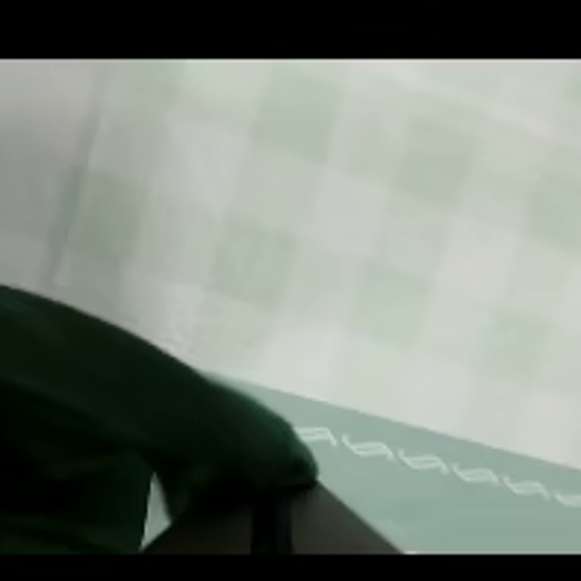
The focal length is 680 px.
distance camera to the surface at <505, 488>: 410 millimeters
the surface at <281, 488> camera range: 162 millimeters
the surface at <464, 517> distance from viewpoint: 404 millimeters
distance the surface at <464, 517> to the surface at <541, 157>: 214 millimeters
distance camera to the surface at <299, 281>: 365 millimeters
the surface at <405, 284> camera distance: 381 millimeters
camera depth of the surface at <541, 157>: 396 millimeters
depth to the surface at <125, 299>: 341 millimeters
